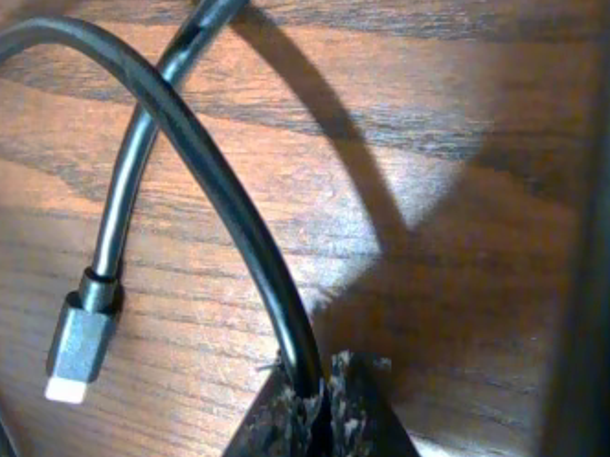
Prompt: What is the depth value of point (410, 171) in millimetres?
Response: By my estimate, point (410, 171) is 80 millimeters from the camera.

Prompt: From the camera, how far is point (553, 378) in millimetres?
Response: Point (553, 378) sits 79 millimeters from the camera.

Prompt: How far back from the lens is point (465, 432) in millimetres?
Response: Measured from the camera, point (465, 432) is 89 millimeters away.

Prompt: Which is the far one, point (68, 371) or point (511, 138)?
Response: Comparing how far point (68, 371) and point (511, 138) are from the camera, the farther is point (68, 371).

